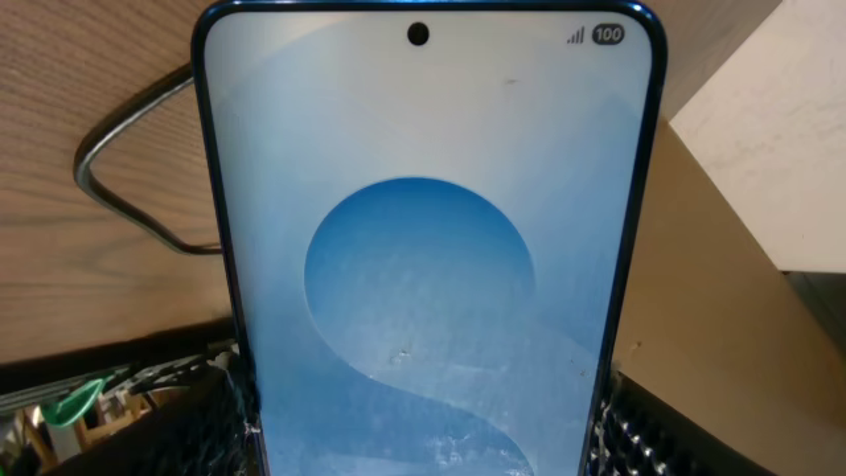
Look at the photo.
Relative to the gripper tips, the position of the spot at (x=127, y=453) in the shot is lower.
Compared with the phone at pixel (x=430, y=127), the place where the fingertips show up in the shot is lower.
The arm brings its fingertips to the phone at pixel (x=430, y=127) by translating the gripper 2mm to the right, 57mm up and 2mm forward.
